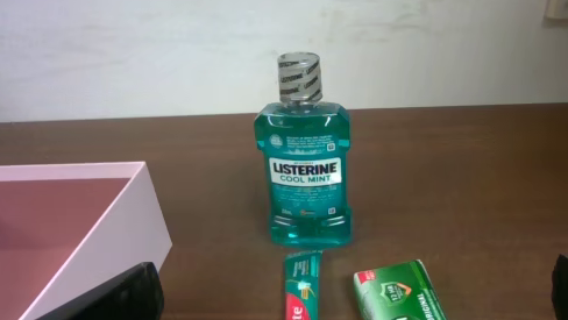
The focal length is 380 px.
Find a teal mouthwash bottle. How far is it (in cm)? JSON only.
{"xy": [303, 126], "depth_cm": 29.8}
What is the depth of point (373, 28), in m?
0.577
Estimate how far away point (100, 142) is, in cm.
55.2
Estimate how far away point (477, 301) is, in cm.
29.6
